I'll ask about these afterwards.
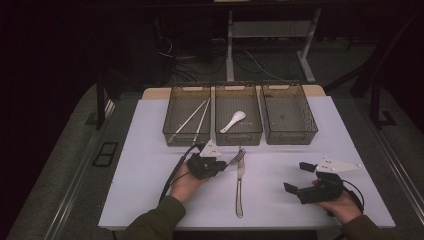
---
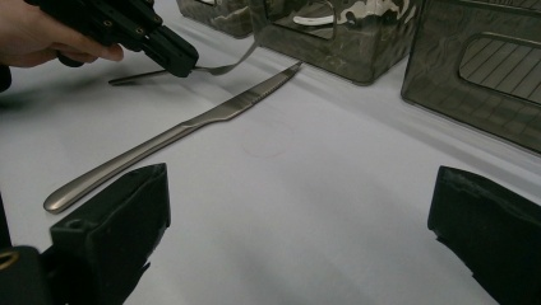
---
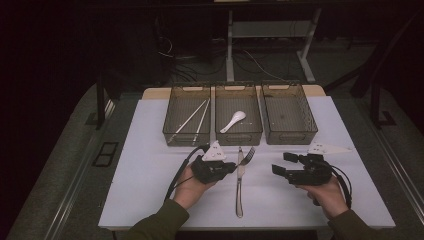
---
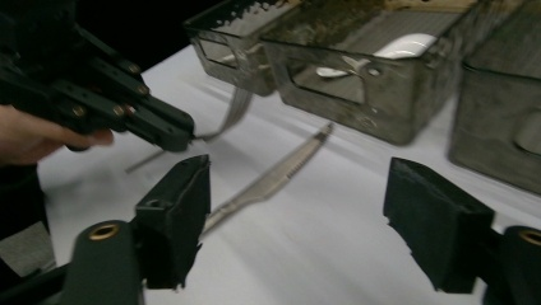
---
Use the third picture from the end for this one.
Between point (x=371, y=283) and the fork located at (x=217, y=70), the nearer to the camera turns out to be point (x=371, y=283).
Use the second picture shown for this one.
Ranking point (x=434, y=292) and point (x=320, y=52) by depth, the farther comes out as point (x=320, y=52).
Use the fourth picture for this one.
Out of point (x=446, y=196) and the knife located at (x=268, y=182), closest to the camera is point (x=446, y=196).
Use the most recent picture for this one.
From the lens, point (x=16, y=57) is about 171 mm away.
